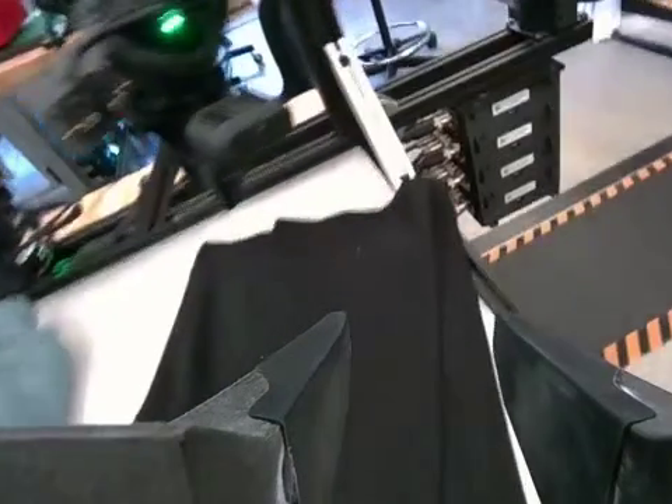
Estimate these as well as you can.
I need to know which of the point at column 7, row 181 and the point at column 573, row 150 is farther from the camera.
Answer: the point at column 573, row 150
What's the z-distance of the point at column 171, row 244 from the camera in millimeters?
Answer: 481 mm
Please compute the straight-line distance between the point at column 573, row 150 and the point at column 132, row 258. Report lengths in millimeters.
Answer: 1710 mm
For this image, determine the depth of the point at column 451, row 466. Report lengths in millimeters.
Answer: 223 mm
